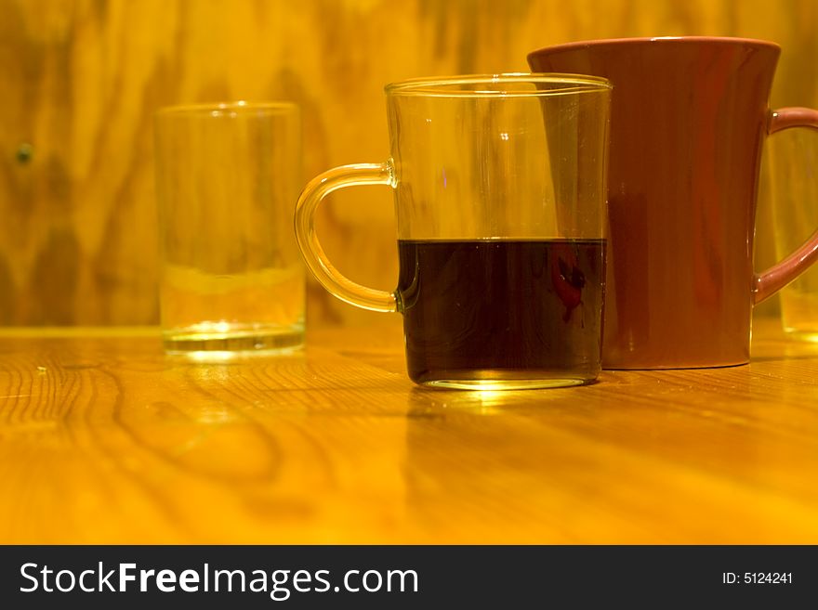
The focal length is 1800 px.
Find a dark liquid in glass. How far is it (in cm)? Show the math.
Location: (502, 310)
Opposite edges: (402, 310), (600, 310)
Span in the image = 600 - 402 = 198 px
True span ≈ 6.5 cm
Depth = focal length × true span / span in the image = 1800 × 6.5 / 198 = 59.1 cm
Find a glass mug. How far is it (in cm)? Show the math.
Location: (488, 227)
Opposite edges: (485, 77), (491, 386)
Span in the image = √((491 - 485)² + (386 - 77)²) = 309 px
True span ≈ 10.2 cm
Depth = focal length × true span / span in the image = 1800 × 10.2 / 309 = 59.4 cm
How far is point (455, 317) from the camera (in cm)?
58.8
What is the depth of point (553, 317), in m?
0.588
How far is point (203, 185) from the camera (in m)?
0.767
